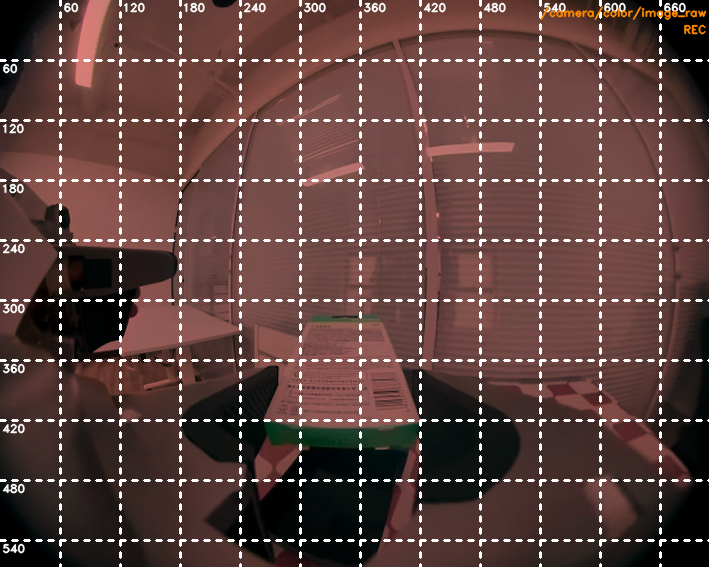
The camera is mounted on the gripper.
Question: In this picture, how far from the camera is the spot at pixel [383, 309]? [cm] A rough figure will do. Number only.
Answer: 55

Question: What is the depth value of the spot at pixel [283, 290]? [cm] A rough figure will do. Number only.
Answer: 72

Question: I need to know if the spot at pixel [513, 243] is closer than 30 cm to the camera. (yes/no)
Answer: No

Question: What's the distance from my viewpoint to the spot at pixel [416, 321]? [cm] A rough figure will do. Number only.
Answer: 50

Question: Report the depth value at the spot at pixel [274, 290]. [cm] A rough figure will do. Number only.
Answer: 75

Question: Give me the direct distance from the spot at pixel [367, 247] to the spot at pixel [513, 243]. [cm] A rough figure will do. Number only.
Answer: 43

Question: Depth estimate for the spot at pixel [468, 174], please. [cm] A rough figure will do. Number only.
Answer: 43

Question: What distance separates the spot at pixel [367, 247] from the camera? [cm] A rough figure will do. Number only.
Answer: 57

